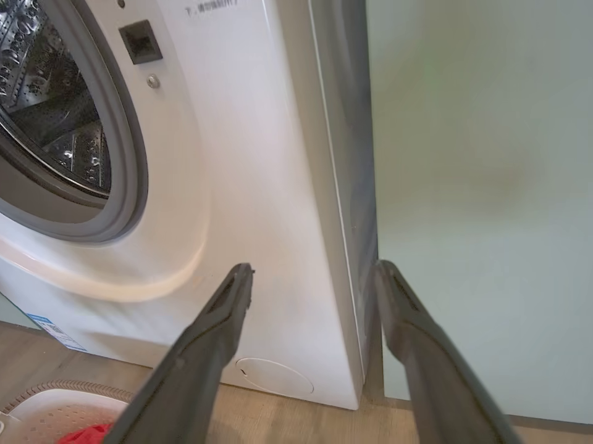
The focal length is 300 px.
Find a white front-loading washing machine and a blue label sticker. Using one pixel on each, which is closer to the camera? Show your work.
White front-loading washing machine: pixel (262, 185), depth ~ 20.9 cm
Blue label sticker: pixel (55, 329), depth ~ 54.7 cm
Depths: 20.9 < 54.7
Answer: white front-loading washing machine
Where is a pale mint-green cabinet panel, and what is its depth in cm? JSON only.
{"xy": [534, 185], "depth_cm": 16.9}
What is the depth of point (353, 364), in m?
0.353
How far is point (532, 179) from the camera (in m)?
0.167
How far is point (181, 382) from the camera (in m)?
0.062
